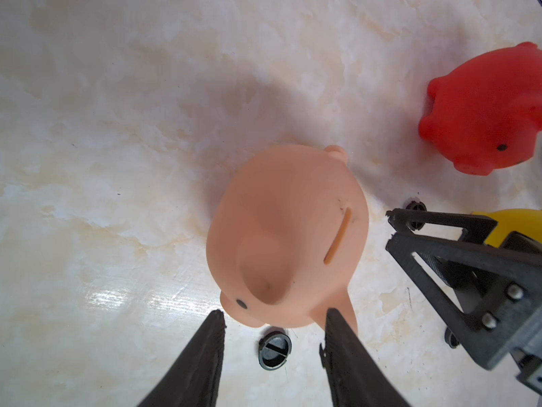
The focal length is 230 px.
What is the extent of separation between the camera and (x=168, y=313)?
195 mm

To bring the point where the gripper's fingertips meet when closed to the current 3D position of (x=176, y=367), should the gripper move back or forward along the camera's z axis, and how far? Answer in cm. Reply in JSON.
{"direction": "back", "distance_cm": 3.0}

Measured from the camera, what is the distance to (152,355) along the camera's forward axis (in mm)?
194

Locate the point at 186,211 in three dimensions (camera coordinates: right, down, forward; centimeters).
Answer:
(-7.0, 0.6, 18.9)

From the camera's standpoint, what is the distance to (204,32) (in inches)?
6.96

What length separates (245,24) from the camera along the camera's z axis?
187mm

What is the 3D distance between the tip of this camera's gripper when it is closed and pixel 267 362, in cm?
16.5

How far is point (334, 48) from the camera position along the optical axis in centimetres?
22.2

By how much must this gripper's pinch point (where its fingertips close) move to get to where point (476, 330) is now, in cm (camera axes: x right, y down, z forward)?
(12.0, 2.3, 3.9)

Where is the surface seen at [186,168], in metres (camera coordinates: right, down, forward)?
(-0.068, -0.027, 0.185)

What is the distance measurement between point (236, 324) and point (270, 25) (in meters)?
0.26

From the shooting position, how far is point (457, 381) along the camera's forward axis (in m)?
0.38

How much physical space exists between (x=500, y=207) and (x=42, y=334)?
1.907ft

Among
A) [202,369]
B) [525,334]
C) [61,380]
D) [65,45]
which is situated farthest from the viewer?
[61,380]

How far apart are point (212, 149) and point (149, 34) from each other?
0.289 feet

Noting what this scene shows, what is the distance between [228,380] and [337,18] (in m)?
0.35

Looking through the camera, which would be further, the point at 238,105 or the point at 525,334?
the point at 238,105

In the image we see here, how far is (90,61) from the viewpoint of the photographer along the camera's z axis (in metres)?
0.15

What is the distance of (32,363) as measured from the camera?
6.46 inches

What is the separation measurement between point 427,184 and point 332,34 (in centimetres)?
21.2

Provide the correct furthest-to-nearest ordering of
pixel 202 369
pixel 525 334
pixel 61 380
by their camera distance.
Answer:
pixel 61 380 → pixel 525 334 → pixel 202 369

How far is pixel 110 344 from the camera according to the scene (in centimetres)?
18.1

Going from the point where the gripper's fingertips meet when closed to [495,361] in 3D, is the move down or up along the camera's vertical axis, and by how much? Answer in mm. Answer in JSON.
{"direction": "down", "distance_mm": 35}

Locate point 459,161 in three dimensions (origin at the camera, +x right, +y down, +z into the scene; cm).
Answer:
(20.7, -4.3, 24.7)

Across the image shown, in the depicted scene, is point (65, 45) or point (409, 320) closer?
point (65, 45)

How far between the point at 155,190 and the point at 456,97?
0.31 meters

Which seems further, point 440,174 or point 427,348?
point 427,348
